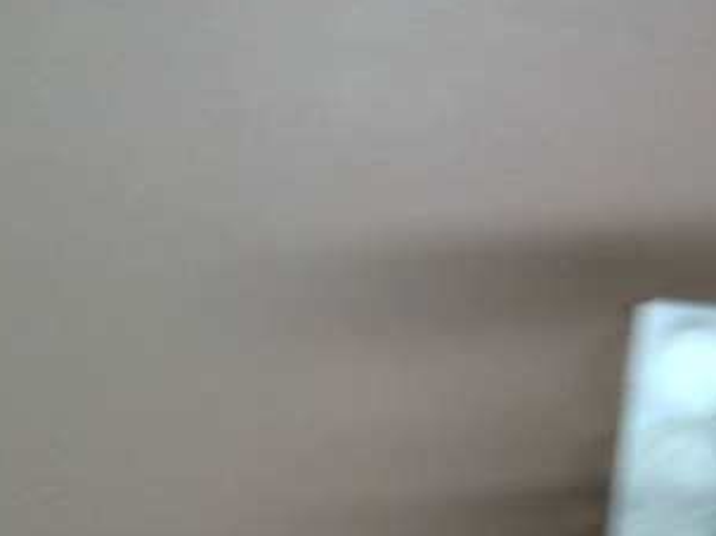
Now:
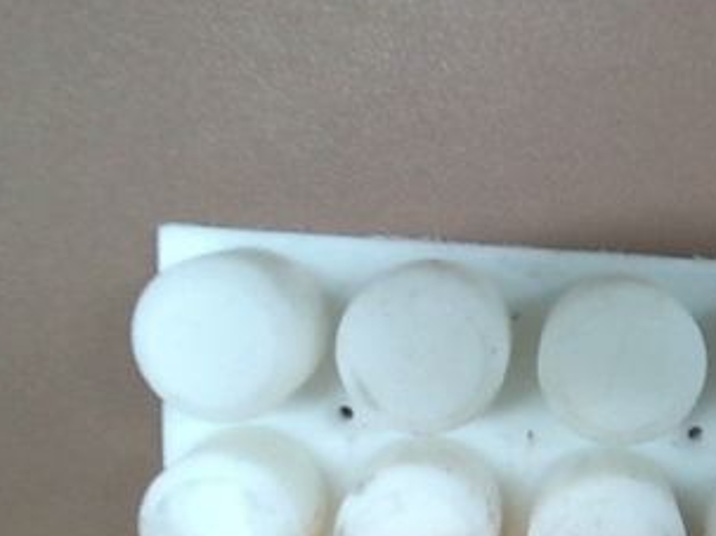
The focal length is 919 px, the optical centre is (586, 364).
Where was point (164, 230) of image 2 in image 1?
[654, 304]
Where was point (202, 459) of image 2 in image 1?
[680, 437]
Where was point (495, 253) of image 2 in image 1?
out of view
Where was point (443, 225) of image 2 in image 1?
out of view
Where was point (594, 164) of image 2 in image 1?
out of view
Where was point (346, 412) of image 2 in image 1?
out of view
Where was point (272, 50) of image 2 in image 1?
out of view
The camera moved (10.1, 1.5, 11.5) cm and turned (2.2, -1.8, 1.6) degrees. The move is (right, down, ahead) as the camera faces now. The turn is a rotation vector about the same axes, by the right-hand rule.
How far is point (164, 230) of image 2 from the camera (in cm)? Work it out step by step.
In image 1: (654, 304)
Lens distortion: small
Without the rotation = (654, 304) rotated by (-2.2, 1.8, -1.6) degrees = (682, 337)
Parallax in x = 682 - 164 = 518 px
Pixels from centre = 682 - 586 = 96 px
Depth = (focal length * move right - pixels from centre * move ahead) / parallax = (919 * 10.1 - 96 * 11.5) / 518 = (9281.9 - 1104) / 518 = 8177.9 / 518 = 15.8 cm
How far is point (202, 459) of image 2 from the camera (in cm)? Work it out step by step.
In image 1: (680, 437)
Lens distortion: small
Without the rotation = (680, 437) rotated by (-2.2, 1.8, -1.6) degrees = (712, 470)
Parallax in x = 712 - 202 = 510 px
Pixels from centre = 712 - 586 = 126 px
Depth = (focal length * move right - pixels from centre * move ahead) / parallax = (919 * 10.1 - 126 * 11.5) / 510 = (9281.9 - 1449) / 510 = 7832.9 / 510 = 15.4 cm
